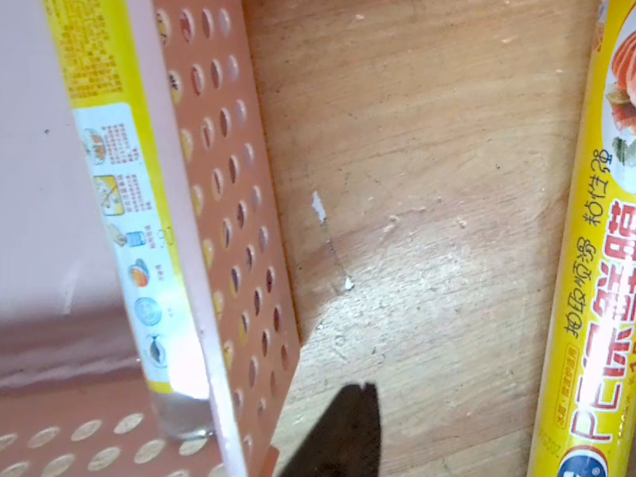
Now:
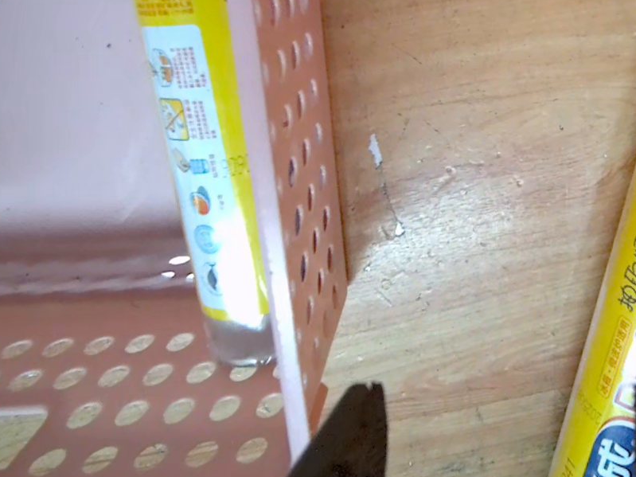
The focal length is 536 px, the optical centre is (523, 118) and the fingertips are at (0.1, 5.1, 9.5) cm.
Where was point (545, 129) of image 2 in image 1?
[482, 169]
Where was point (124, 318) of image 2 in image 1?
[70, 406]
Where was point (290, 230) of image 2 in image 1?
[223, 290]
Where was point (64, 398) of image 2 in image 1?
out of view
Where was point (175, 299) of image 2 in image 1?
[124, 379]
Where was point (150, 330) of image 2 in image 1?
[97, 415]
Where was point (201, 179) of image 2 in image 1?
[139, 251]
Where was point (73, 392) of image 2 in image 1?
out of view
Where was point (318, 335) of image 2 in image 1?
[264, 396]
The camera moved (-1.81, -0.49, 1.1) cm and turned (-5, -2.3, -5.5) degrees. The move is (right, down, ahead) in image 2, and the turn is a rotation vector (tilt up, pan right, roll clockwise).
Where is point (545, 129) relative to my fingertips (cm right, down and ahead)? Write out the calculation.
In image 1: (482, 169)
Lens distortion: small
With the camera's turn undone = (482, 169) rotated by (5, 2.3, 5.5) degrees = (501, 119)
Shift in x = 501 - 545 = -44 px
Pixels from centre = 501 - 523 = -22 px
Depth = (focal length * move right - pixels from centre * move ahead) / shift = (536 * (-1.81) - (-22) * 1.1) / (-44) = (-970.16 - (-24.2)) / (-44) = -945.96 / (-44) = 21.5 cm
Right of the camera = (x - centre x) * depth / focal length = (545 - 523) * 21.5 / 536 = 0.9 cm
Down from the camera = (y - centre y) * depth / focal length = (129 - 118) * 21.5 / 536 = 0.4 cm
From the fingertips = (right, down, depth) - fingertips = (0.9, 0.4, 21.5) - (0.1, 5.1, 9.5) = (0.8, -4.7, 12.0) cm
Would closing now pinch that exact spot? no
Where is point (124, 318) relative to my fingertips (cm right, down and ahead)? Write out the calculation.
In image 1: (70, 406)
Lens distortion: small
With the camera's turn undone = (70, 406) rotated by (5, 2.3, 5.5) degrees = (100, 300)
Shift in x = 100 - 124 = -24 px
Pixels from centre = 100 - 523 = -423 px
Depth = (focal length * move right - pixels from centre * move ahead) / shift = (536 * (-1.81) - (-423) * 1.1) / (-24) = (-970.16 - (-465.3)) / (-24) = -504.86 / (-24) = 21.0 cm
Right of the camera ~ -15.6 cm
Down from the camera ~ 7.3 cm
From the fingertips = (right, down, depth) - fingertips = (-15.6, 7.3, 21.0) - (0.1, 5.1, 9.5) = (-15.7, 2.2, 11.5) cm
Would closing now pinch that exact spot? no
